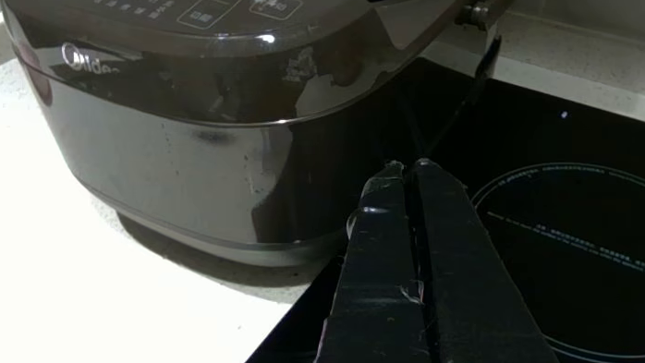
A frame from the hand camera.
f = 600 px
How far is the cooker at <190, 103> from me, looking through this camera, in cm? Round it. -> 31
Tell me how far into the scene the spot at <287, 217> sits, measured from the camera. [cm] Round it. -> 35
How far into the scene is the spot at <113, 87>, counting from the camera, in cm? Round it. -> 33
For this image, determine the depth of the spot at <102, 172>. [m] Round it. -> 0.40
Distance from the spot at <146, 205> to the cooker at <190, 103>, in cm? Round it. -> 11
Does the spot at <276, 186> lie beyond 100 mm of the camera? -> yes
